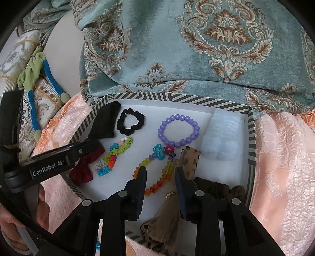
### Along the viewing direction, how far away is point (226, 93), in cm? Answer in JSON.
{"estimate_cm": 21.2}

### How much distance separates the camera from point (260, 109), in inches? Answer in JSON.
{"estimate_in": 6.3}

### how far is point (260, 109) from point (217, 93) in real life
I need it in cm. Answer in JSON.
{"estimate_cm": 9.8}

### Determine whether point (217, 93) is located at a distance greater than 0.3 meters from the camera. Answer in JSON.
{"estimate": false}

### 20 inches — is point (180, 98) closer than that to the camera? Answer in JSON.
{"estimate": true}

